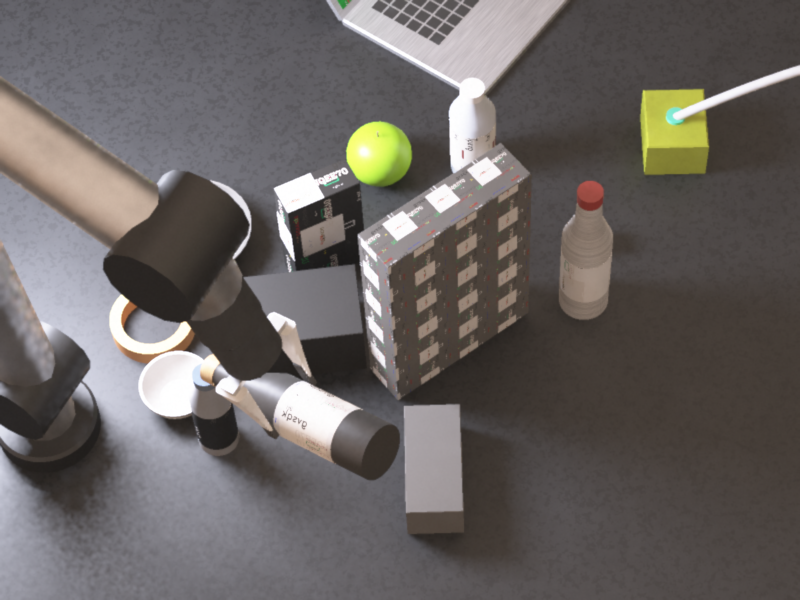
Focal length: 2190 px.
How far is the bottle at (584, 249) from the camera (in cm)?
254.0
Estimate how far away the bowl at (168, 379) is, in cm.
262.8
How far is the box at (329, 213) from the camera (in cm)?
266.5
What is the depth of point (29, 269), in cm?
273.4
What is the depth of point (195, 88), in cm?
287.3
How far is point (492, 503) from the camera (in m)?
2.540
